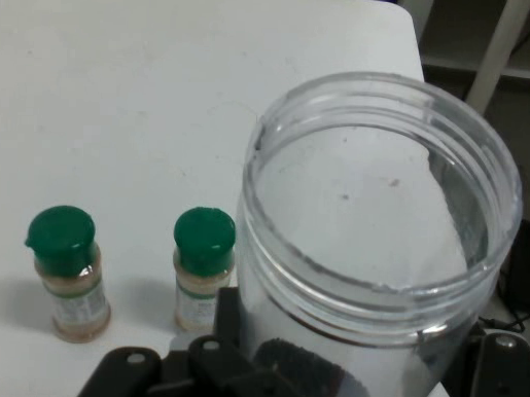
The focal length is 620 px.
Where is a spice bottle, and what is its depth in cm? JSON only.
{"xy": [61, 231], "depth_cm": 34.7}
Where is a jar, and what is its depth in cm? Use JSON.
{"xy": [413, 159], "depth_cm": 17.0}
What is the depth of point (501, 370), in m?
0.127
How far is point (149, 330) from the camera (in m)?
0.425
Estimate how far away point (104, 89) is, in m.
0.574
